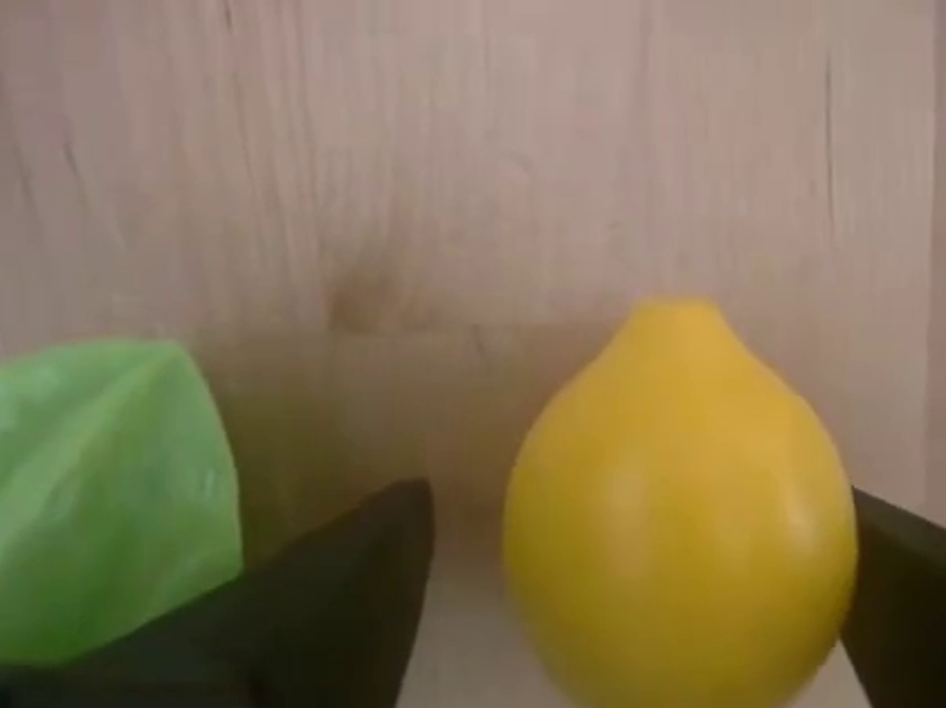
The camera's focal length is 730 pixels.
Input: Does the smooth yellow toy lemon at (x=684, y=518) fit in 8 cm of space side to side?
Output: Yes.
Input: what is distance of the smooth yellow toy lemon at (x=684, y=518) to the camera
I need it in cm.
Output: 7.5 cm.
